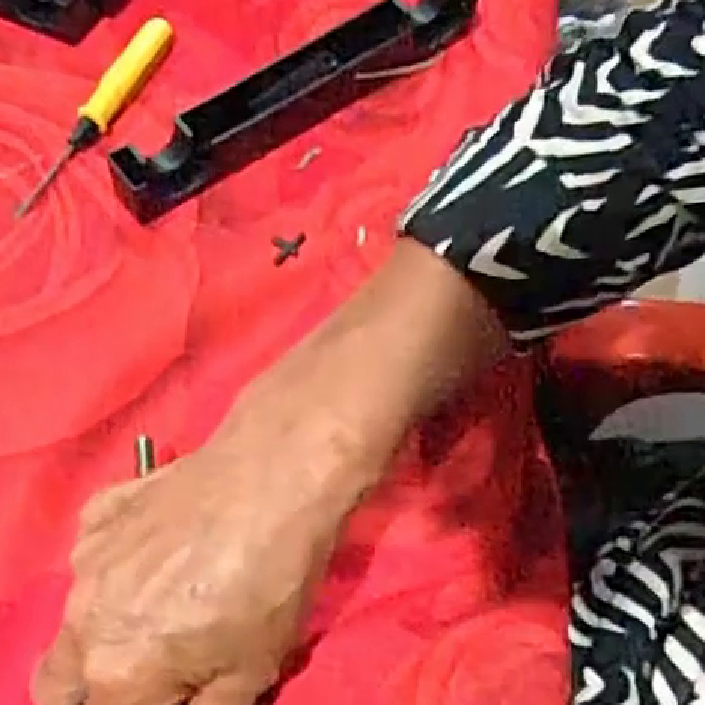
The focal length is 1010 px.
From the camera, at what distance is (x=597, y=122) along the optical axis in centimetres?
31.6

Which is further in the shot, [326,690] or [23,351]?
[23,351]

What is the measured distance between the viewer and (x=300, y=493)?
0.289 metres

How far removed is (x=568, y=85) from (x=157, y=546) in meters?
0.190

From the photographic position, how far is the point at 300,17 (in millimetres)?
524

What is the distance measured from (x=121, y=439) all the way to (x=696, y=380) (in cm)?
25.3

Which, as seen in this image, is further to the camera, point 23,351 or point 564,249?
point 23,351

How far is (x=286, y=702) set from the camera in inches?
13.91

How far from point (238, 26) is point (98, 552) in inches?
12.28

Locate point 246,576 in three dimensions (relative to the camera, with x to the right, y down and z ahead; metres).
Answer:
(-0.030, 0.063, 0.285)

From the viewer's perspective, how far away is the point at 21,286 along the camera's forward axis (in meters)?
0.420

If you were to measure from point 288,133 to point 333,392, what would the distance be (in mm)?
210

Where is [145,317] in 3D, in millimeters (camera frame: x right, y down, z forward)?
(-87, -15, 415)

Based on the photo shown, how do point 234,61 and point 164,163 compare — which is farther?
point 234,61

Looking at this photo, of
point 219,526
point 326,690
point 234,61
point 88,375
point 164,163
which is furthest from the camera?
point 234,61

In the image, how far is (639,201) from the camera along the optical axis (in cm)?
31.9

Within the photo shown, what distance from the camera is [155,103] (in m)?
0.485

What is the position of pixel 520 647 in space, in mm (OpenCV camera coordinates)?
(60, 106, 370)

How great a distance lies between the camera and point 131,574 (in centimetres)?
28.9

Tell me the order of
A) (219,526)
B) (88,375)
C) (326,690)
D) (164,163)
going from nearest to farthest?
(219,526), (326,690), (88,375), (164,163)

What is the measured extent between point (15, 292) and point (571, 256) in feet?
0.770

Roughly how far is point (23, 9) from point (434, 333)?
310mm

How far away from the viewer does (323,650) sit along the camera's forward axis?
36.1 cm
